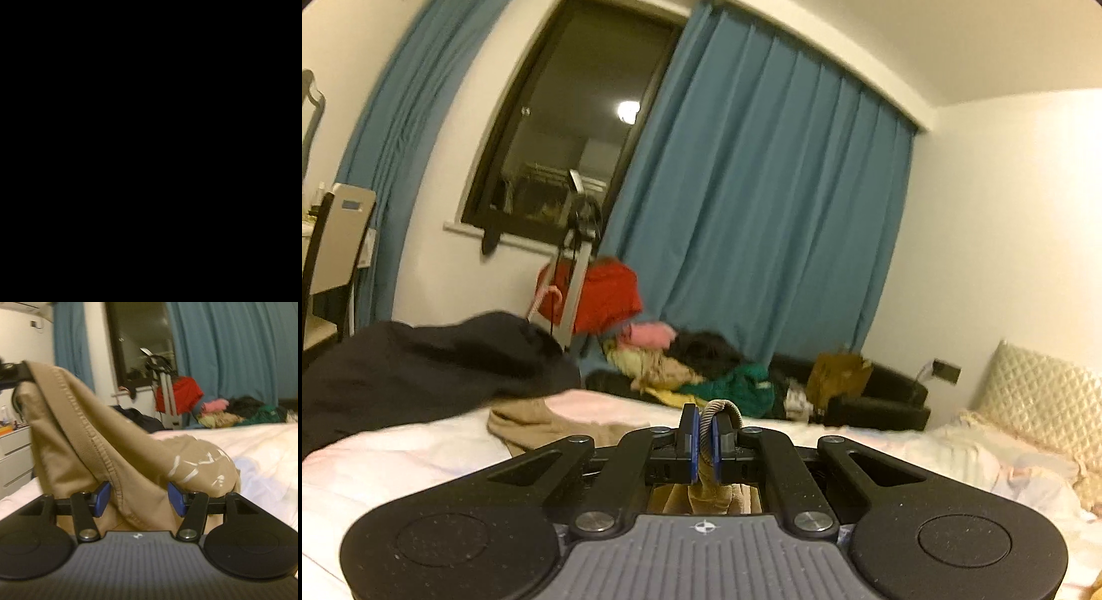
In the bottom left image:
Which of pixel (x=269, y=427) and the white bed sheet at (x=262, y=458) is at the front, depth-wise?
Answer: the white bed sheet at (x=262, y=458)
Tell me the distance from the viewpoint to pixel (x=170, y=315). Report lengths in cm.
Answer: 122.3 centimeters
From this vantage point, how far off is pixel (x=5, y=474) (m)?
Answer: 0.844 meters
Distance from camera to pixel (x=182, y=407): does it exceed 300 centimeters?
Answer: no
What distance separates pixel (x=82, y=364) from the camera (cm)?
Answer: 165.9 centimeters
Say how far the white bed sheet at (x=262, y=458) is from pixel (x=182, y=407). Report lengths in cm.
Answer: 97.2 centimeters
